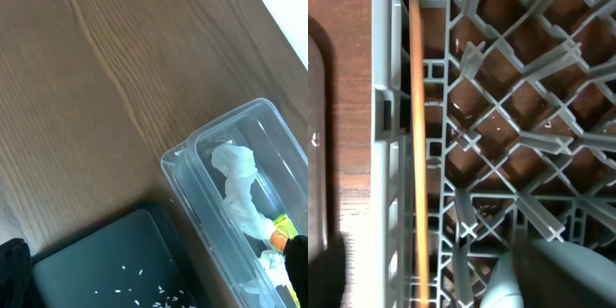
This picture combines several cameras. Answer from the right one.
How far into the scene is the point at (537, 186), counting from the camera? Measure in millimeters. No need to be exact. Write numbers in words.
=> two hundred fifty-eight millimetres
Give me the depth of the point at (537, 159). Measure in millimeters. No need to be exact. Write numbers in words.
=> two hundred sixty-three millimetres
Distance to the point at (489, 208) exceeds distance to the point at (520, 271) by how much? Measure in millimeters. No need to be exact. Write numbers in words.
=> one hundred eighty-four millimetres
What distance separates the point at (431, 155) from the camera? Measure in millimeters. No need to be exact. Write numbers in words.
=> two hundred fifty-three millimetres
distance camera the point at (535, 56)
Measure in millimeters. No need to be exact. Write numbers in words.
=> two hundred fifty-three millimetres
Tell me the distance from the camera to the point at (453, 158). Measure in millimeters. No need to be exact. Write numbers in words.
=> two hundred fifty-nine millimetres
